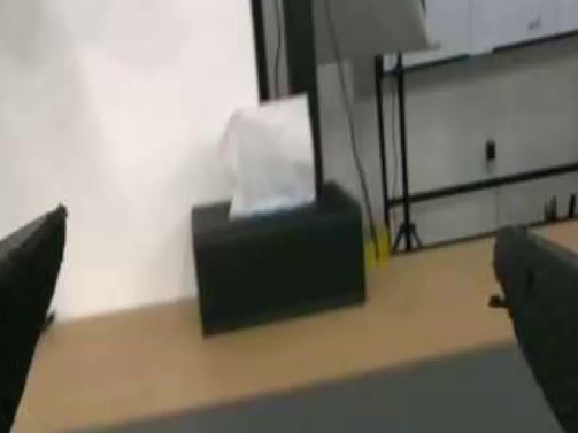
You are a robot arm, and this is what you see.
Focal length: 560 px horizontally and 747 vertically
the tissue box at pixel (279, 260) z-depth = 65.9 centimeters.
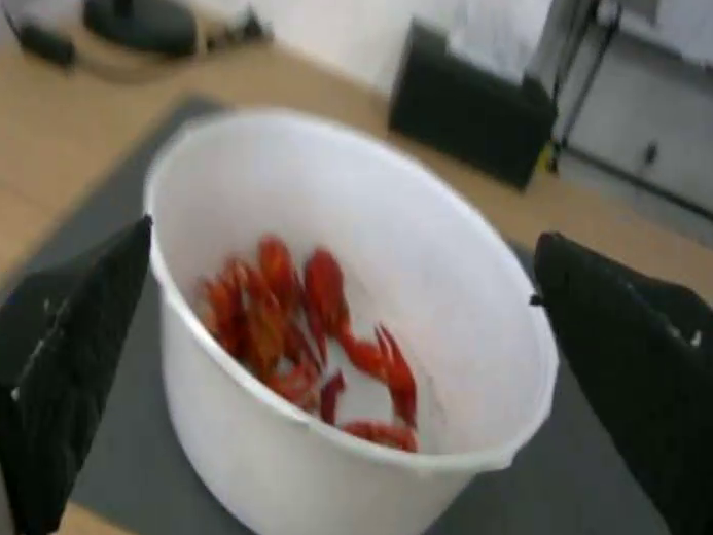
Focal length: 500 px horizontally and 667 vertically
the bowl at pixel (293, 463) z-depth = 21.1 centimeters.
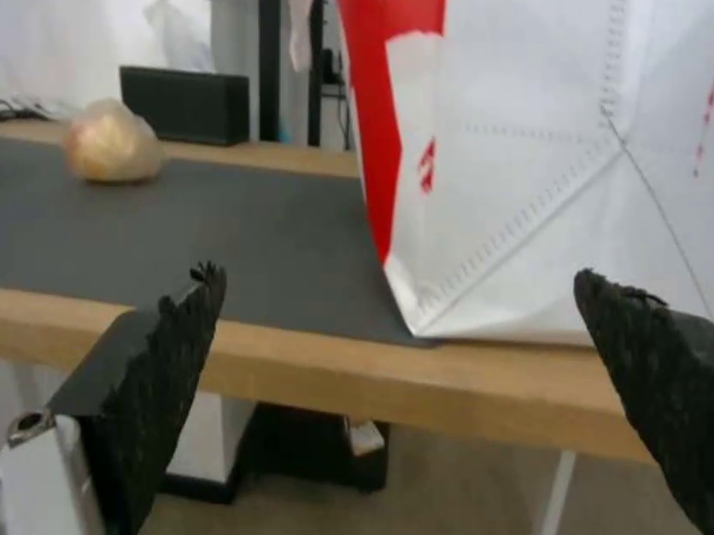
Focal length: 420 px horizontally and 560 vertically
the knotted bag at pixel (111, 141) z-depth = 47.5 centimeters.
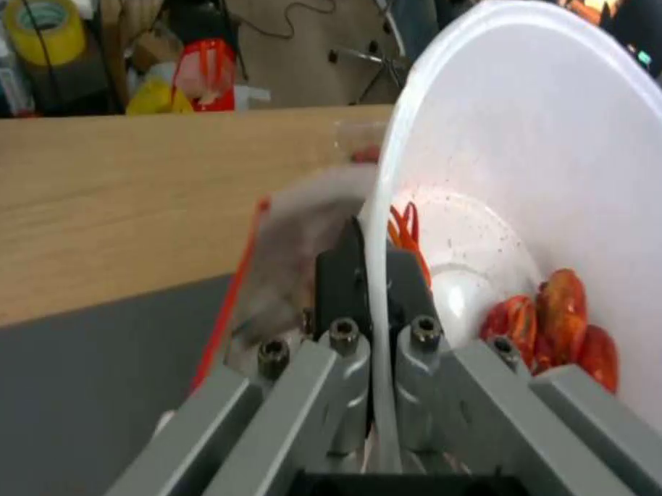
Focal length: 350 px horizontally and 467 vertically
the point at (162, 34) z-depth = 135.5 centimeters.
